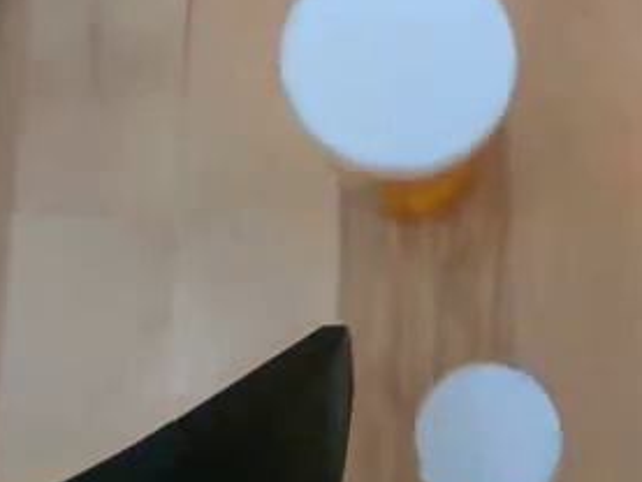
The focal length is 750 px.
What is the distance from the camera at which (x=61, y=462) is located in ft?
0.698

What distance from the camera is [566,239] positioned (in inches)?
7.99

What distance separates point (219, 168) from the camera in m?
0.218

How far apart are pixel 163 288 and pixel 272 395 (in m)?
0.138

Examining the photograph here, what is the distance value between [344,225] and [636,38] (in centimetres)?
10.1

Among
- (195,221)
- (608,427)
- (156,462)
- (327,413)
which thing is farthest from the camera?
(195,221)

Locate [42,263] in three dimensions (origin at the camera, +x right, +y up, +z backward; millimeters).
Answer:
(-75, -6, -220)

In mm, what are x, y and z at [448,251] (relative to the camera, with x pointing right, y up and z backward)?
(36, -3, -207)

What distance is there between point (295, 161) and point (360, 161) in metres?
0.080

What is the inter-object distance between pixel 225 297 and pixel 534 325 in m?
0.085

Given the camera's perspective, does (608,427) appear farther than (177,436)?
Yes

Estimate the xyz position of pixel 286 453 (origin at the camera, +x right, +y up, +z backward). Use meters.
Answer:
(-0.003, -0.022, -0.079)

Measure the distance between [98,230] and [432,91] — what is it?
11.8 centimetres

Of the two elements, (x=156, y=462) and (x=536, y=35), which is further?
(x=536, y=35)

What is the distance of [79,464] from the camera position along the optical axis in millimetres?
212

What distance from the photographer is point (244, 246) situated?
21.4cm

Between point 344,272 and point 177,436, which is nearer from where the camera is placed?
point 177,436

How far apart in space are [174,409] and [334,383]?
0.416 feet

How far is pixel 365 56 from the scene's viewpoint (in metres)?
0.140

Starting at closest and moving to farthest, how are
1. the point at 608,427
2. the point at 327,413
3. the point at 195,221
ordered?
the point at 327,413
the point at 608,427
the point at 195,221

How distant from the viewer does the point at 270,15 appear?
0.727ft

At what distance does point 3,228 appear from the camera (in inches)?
8.76

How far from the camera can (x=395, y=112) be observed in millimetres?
137
